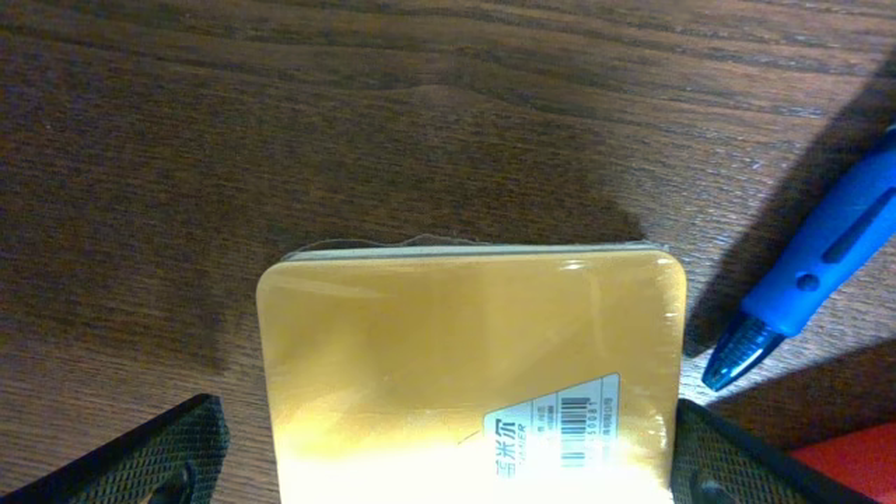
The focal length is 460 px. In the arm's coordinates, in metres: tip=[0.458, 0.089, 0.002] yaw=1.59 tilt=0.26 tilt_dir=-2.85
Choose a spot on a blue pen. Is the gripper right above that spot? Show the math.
Blue pen: at (847, 228)
Spot straight below the gripper: (443, 417)
Error right in the image: about 0.074 m
Error up in the image: about 0.041 m
Image right, in the arm's axes = (cos(yaw), sin(yaw)) = (cos(1.59), sin(1.59)) = (-0.019, 1.000)
Image up, in the arm's axes = (-sin(yaw), cos(yaw)) = (-1.000, -0.019)
Move = error right * image right + error up * image up = 0.074 * (-0.019, 1.000) + 0.041 * (-1.000, -0.019) = (-0.042, 0.073) m
New position = tip + move = (0.458, 0.089) + (-0.042, 0.073) = (0.416, 0.162) m
Distance to move = sqrt((-0.042)^2 + 0.073^2) = 0.084 m
Lined up (within 0.02 m)? 0.084 >= 0.02, so no
